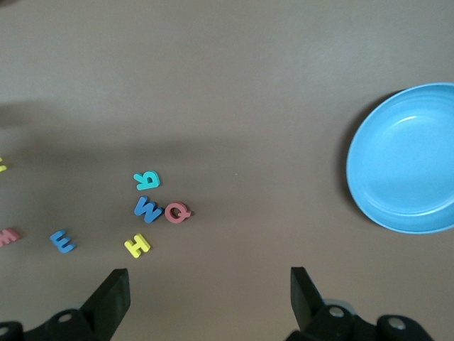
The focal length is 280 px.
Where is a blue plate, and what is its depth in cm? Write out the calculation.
Location: (401, 153)
Endpoints: (400, 92), (400, 231)
Span in pixels = 231 − 92 = 139 px
Actual span ≈ 18.6 cm
Depth = focal length × actual span ÷ span in pixels = 280 × 18.6 ÷ 139 = 37.5 cm
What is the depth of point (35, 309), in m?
0.491
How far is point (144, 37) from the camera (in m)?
0.368
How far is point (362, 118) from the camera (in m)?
0.367
